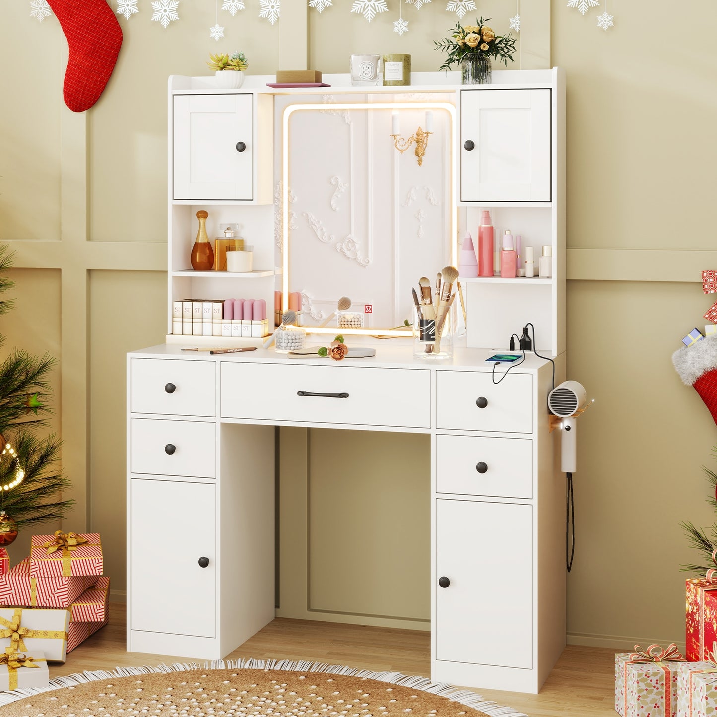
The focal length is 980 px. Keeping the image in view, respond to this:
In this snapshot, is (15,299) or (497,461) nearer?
(497,461)

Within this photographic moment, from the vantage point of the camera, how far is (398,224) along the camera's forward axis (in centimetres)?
321

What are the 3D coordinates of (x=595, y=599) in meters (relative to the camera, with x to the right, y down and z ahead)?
(0.78, 0.79, 3.21)

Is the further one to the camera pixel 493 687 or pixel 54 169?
pixel 54 169

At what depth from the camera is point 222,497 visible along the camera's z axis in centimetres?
300

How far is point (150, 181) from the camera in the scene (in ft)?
11.4

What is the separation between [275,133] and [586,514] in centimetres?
163

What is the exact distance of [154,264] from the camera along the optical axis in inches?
136

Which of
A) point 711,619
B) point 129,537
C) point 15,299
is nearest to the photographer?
point 711,619

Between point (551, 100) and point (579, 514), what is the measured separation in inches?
51.7

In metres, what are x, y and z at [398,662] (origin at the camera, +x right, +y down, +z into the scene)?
(0.13, 0.96, 3.08)

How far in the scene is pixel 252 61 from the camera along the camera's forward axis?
131 inches

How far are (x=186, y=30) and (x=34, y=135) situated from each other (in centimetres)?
69

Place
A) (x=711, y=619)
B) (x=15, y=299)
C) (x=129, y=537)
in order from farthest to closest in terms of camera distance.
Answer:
(x=15, y=299)
(x=129, y=537)
(x=711, y=619)

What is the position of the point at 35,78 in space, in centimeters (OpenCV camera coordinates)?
(-116, -101, 352)

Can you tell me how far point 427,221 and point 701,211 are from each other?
33.4 inches

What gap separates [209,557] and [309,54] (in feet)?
5.49

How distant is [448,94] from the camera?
10.2ft

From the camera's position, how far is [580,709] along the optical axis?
2742 millimetres

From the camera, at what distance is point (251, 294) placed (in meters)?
3.38

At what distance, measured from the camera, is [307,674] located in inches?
116

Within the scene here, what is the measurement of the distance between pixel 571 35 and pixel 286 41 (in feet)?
3.05

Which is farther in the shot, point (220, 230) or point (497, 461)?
point (220, 230)
